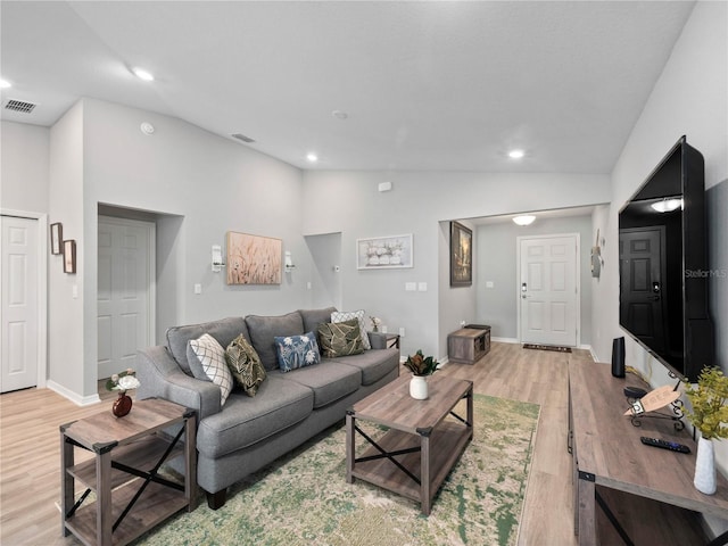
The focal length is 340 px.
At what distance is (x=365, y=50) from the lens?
2.03 meters

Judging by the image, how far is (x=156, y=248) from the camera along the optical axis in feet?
14.6

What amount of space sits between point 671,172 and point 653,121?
36.9 inches

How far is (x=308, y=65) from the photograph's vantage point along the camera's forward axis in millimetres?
2342

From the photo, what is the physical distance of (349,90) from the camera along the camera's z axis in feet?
8.44

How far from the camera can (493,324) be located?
255 inches

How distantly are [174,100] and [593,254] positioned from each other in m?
5.53

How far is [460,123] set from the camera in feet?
9.20

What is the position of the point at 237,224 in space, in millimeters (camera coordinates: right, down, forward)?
(-1773, -676, 4746)

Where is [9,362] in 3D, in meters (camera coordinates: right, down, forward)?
(-3.85, 0.97, 3.69)

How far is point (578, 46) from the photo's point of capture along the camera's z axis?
5.43 ft

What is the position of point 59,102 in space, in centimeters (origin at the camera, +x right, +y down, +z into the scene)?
(-309, -172, 344)

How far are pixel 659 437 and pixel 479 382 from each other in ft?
8.40

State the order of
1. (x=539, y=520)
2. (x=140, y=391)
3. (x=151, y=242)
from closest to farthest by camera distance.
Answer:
(x=539, y=520), (x=140, y=391), (x=151, y=242)

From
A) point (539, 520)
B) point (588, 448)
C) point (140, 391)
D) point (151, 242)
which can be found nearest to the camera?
point (588, 448)

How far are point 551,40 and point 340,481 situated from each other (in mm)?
2628

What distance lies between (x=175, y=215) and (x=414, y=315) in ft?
11.0

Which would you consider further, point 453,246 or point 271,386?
point 453,246

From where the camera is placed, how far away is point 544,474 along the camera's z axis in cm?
212

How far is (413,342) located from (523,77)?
11.6ft

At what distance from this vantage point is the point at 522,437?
2602mm

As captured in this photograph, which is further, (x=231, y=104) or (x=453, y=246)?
(x=453, y=246)

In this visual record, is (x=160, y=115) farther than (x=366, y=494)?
Yes
